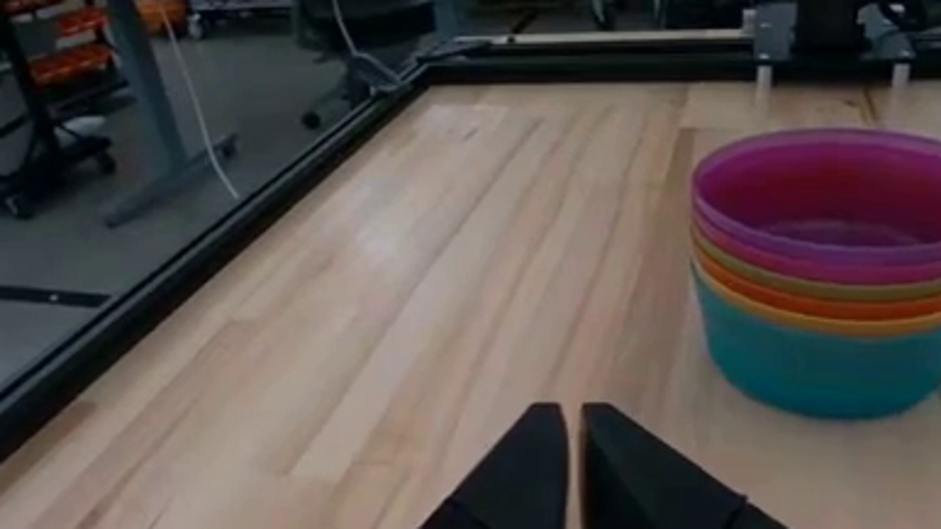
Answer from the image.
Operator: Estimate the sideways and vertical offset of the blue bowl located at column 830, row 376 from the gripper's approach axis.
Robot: 0.110 metres right, 0.071 metres down
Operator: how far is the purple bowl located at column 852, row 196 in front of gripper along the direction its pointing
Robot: 0.256 metres
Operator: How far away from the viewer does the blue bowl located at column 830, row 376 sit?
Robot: 0.300 metres
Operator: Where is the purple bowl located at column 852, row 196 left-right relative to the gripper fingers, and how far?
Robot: 0.142 metres right
